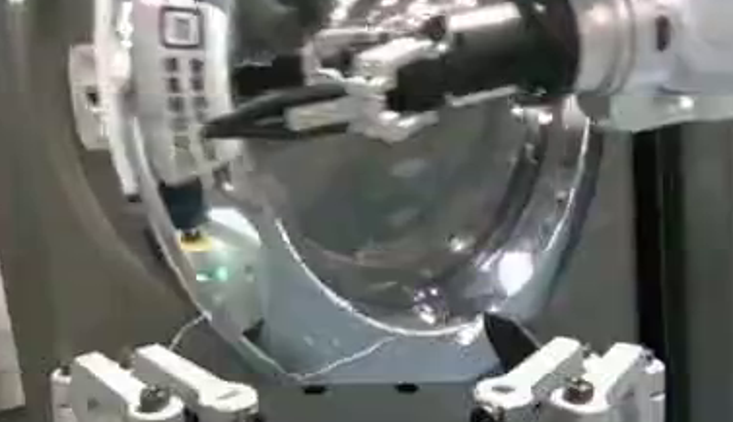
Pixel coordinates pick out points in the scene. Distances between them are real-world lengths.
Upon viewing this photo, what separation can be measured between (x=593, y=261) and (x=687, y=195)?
13.3 centimetres

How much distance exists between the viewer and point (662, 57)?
0.346 meters

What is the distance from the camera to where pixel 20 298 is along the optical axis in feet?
1.755

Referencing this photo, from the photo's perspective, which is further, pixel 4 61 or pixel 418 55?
pixel 4 61

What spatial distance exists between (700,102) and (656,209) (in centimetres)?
45.9

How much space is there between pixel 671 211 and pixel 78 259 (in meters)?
0.665

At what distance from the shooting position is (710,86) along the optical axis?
1.197ft

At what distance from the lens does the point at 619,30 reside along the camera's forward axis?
33.5cm

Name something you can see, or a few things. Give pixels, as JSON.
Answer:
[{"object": "white label strip", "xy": [177, 57]}]

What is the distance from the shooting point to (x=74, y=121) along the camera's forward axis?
1.687 ft

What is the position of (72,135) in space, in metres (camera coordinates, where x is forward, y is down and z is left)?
(0.517, -0.063, 0.247)

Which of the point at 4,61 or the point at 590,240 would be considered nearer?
the point at 4,61

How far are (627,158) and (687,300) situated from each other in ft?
0.614

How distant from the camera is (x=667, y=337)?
835 mm

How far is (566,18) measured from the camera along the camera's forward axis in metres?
0.331

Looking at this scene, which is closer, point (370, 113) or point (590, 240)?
point (370, 113)

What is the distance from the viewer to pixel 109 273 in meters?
0.555

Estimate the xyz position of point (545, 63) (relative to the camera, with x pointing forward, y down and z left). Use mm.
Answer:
(335, -77, -92)
